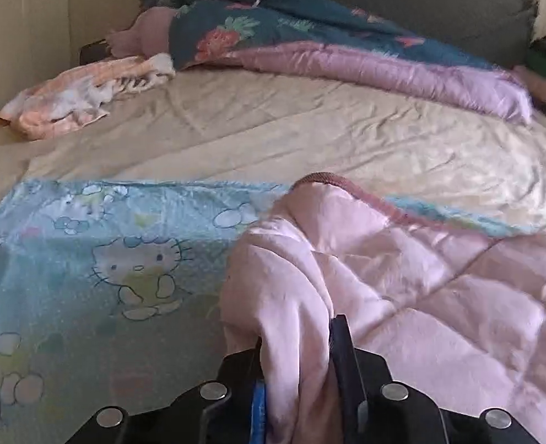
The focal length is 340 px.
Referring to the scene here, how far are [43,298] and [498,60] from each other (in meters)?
1.982

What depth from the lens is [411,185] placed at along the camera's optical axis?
0.468m

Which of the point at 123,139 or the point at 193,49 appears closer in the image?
the point at 123,139

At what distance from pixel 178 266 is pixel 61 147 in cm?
42.6

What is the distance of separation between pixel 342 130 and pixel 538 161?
0.518 metres

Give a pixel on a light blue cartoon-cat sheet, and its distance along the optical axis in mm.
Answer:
(71, 275), 284 mm

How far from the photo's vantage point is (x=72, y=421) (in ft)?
0.588

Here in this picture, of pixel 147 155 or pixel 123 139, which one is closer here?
pixel 147 155

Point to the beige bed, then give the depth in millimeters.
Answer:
[303, 137], 573 millimeters

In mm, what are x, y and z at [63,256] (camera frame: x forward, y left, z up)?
(299, 215, -31)

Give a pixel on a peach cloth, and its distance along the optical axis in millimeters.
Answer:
(82, 93), 680 millimeters

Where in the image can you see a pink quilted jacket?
[496,314]

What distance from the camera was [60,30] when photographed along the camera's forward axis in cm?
176.8

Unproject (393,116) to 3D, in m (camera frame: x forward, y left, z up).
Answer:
(0.722, -0.271, 0.246)

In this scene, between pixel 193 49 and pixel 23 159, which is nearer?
pixel 23 159

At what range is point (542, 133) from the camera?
0.845 metres

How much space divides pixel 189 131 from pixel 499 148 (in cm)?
68.4

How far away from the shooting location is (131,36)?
44.82 inches

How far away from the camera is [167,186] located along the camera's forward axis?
16.37 inches

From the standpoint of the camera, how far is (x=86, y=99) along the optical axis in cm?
67.2

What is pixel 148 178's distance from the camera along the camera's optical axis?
435 millimetres
